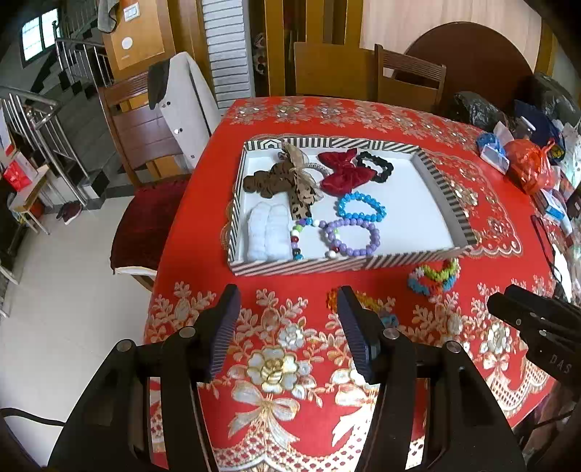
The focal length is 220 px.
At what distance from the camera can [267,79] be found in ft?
2.992

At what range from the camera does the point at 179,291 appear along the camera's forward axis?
0.797 ft

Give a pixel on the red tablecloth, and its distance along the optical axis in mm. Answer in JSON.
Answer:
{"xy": [453, 174], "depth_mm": 372}

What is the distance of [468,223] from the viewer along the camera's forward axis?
24.8 centimetres

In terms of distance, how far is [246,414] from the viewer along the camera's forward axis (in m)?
0.167

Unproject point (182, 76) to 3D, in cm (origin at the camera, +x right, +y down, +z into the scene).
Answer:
(-37.2, -56.9, 57.6)

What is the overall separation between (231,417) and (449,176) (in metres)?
0.538

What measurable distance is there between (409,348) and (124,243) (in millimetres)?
874

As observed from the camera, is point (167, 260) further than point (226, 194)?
No

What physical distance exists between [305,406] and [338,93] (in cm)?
111.7

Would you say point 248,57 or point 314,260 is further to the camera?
point 248,57

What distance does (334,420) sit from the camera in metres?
0.162

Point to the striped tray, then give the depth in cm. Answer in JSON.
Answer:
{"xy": [326, 267], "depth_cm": 24.0}

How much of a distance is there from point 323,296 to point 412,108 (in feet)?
3.486

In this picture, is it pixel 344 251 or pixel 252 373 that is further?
pixel 344 251

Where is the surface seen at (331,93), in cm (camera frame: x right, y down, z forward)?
(20.4, -67.6, 88.0)

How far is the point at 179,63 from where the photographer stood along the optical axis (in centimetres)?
53.7

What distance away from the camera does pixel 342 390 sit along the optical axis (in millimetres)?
181

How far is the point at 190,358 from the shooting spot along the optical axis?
6.6 centimetres
